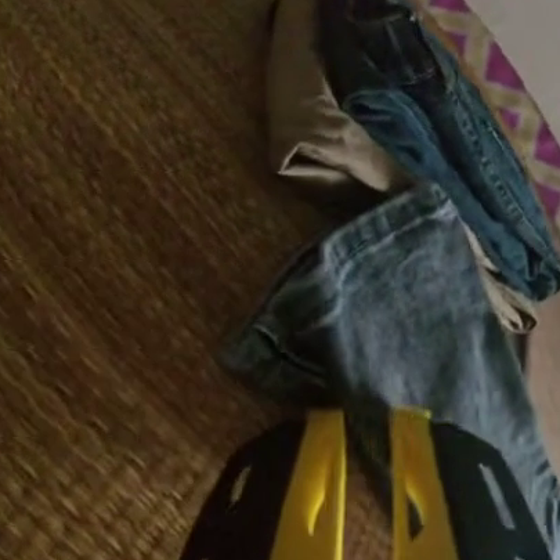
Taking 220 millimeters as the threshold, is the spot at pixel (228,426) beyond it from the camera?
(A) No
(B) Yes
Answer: (A)
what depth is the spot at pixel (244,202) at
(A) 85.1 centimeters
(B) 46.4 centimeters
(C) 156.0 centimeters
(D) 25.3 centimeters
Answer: (D)
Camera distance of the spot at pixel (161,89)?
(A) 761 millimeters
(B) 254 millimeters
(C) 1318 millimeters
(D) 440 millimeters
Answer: (B)
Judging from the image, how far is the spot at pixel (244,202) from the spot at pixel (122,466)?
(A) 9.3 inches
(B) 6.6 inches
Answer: (B)
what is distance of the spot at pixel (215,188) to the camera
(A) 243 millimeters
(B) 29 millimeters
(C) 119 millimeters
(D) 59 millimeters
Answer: (A)
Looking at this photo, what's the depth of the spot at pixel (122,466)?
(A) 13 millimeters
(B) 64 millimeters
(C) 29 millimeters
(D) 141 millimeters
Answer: (D)
